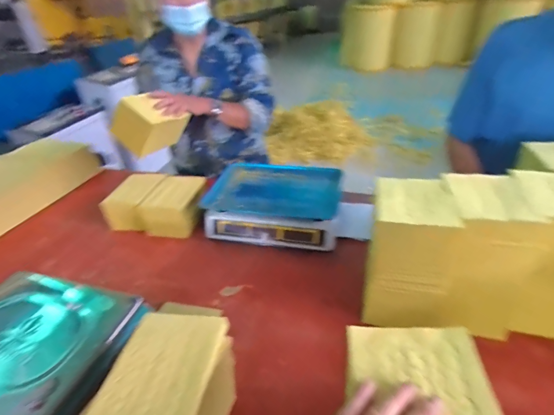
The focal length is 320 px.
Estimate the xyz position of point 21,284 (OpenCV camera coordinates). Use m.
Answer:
(-0.447, 0.134, 0.567)

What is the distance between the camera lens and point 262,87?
44.24 inches

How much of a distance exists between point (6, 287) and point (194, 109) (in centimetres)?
69.3

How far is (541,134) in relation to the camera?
0.780 m

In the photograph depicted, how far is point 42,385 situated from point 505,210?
70.9 cm

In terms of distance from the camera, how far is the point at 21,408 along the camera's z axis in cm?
41.3

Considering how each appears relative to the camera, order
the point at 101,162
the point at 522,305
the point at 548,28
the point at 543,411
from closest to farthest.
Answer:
the point at 543,411
the point at 522,305
the point at 548,28
the point at 101,162

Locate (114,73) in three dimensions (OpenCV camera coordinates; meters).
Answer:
(-1.009, -0.839, 2.019)

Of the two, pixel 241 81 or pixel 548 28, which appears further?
pixel 241 81

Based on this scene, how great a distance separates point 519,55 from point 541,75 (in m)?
0.066

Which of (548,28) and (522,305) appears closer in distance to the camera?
(522,305)

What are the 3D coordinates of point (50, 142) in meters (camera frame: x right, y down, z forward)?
(-0.789, -0.226, 1.132)

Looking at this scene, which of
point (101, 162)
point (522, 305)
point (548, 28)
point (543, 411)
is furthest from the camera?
point (101, 162)

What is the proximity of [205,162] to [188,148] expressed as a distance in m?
0.082

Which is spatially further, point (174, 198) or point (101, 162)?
point (101, 162)

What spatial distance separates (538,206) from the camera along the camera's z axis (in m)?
0.500

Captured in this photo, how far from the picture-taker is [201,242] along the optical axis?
0.803 metres

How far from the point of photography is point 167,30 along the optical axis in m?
1.010

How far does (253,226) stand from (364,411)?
0.525 meters

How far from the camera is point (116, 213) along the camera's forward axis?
32.22 inches

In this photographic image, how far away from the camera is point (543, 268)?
497mm

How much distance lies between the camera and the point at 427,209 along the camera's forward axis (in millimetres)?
515

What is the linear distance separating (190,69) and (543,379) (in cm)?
120.7
